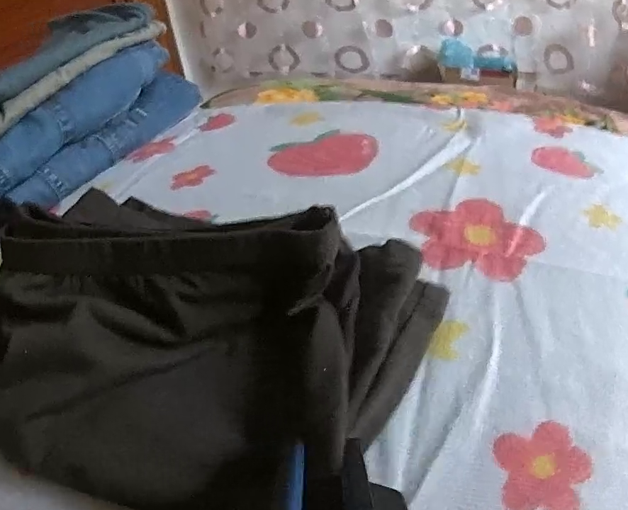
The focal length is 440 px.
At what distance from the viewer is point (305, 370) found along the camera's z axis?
134 millimetres

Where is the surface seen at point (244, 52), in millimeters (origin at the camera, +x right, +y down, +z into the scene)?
(-344, -1046, 2053)

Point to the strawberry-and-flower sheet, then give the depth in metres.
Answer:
(578, 307), 0.162 metres

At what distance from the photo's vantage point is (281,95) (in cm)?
131.2

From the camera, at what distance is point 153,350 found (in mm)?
145

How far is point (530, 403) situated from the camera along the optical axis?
5.13 inches

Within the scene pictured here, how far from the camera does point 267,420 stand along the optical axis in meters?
0.128

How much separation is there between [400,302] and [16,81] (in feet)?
1.074

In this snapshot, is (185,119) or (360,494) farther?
(185,119)

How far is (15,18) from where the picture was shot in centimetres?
74.7

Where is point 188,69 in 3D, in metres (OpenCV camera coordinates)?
(-0.669, -1.042, 2.186)

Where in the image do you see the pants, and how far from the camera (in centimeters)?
(174, 349), 14.6 centimeters

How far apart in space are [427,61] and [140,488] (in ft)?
6.709

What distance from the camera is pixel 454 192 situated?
0.243 m

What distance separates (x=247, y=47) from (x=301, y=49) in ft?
0.930

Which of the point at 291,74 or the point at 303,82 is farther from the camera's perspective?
the point at 291,74

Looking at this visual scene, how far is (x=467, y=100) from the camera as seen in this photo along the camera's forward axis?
1147mm

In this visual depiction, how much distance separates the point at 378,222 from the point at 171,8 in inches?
90.85

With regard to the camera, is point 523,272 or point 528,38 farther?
point 528,38
